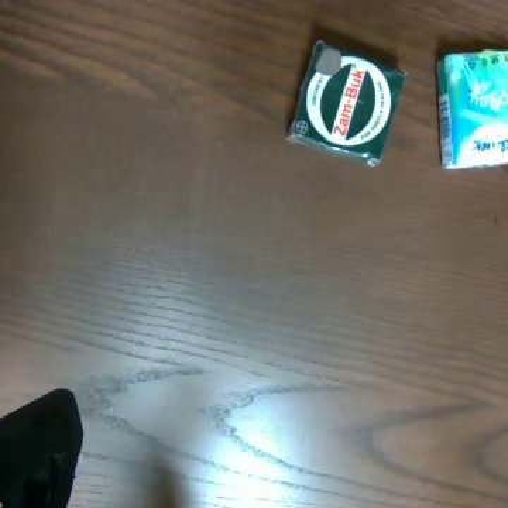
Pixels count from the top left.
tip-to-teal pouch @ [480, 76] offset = Right 12.1cm; up 4.6cm; forward 24.8cm.
